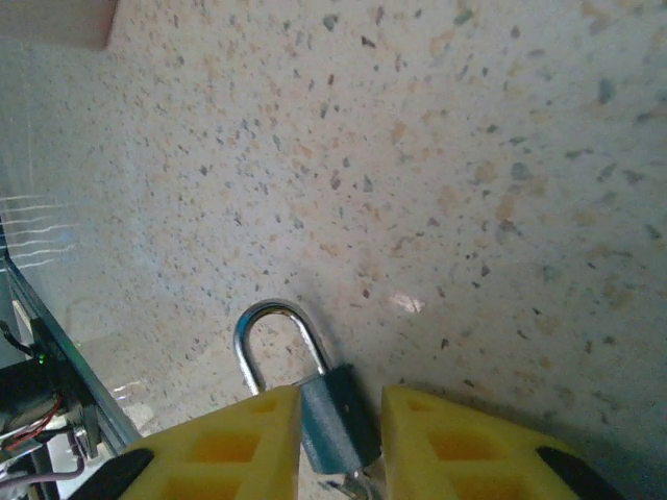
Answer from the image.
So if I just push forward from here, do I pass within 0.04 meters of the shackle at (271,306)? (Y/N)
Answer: Y
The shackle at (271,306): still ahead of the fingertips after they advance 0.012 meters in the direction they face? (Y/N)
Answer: Y
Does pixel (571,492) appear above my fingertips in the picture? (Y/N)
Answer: N
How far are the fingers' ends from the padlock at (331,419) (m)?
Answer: about 0.013 meters
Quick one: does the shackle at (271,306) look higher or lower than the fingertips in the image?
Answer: higher
